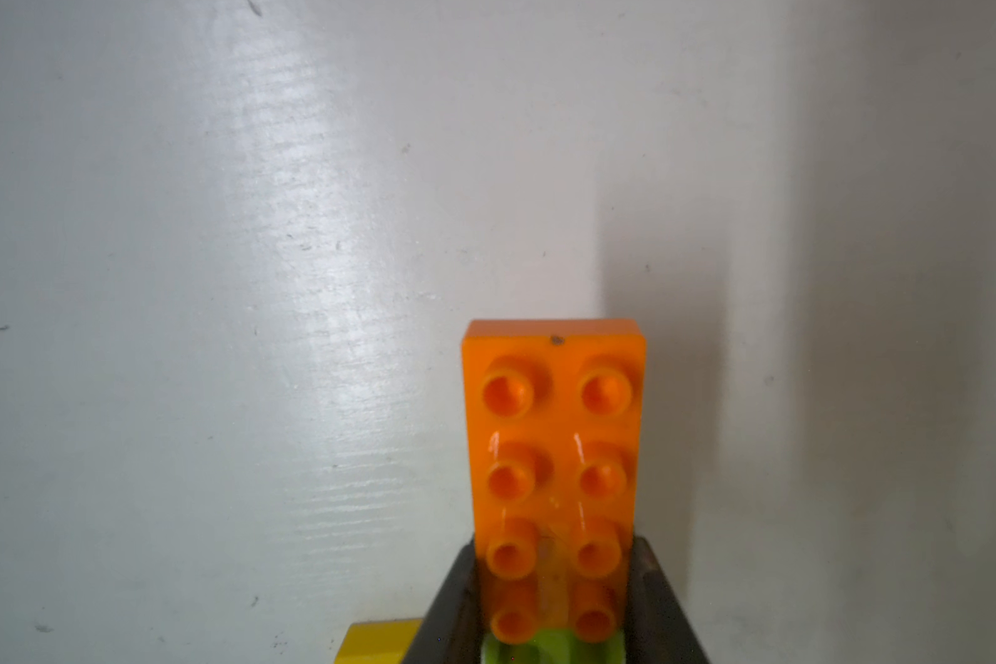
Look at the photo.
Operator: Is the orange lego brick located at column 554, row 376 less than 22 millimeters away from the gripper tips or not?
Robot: no
